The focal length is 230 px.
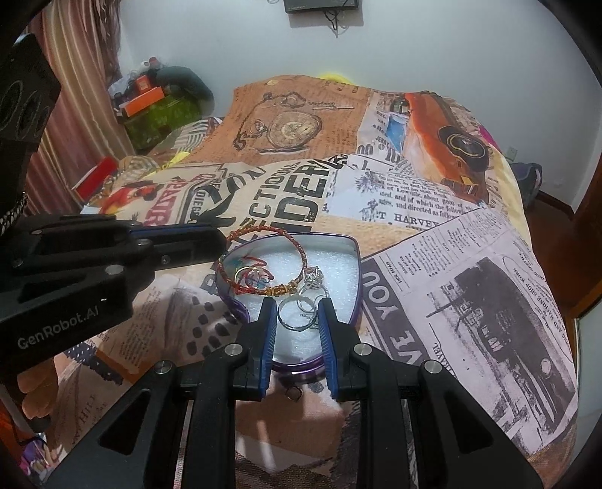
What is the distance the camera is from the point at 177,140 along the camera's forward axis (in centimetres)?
94.5

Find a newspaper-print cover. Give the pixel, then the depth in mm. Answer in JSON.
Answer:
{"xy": [470, 270], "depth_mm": 158}

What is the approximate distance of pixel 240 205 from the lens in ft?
0.795

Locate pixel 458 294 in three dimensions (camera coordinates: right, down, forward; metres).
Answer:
(0.131, 0.036, 0.147)

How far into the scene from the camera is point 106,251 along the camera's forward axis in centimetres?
7.0

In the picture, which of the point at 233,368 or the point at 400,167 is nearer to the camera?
the point at 233,368

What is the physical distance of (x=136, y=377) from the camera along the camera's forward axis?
0.122m

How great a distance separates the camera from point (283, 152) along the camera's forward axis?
1.530 feet

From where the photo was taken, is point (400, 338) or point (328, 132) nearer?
point (400, 338)

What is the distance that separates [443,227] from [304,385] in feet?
0.617

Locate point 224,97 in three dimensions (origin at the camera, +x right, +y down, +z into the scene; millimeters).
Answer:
(-499, -1096, 1368)

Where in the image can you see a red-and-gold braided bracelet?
(298, 248)

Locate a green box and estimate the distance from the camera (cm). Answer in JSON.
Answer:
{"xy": [162, 113], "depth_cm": 116.7}

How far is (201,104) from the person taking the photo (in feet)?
4.689

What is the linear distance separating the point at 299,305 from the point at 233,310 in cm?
4.4

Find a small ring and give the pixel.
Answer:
(292,393)

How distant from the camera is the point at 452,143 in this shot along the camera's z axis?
42.9cm

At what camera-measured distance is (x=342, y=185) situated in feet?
0.778

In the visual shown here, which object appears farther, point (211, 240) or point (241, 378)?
point (211, 240)

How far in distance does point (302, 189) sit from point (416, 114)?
531 mm

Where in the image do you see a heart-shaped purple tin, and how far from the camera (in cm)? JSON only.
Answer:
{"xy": [351, 259], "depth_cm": 14.9}

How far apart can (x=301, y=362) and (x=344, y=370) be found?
0.159 ft
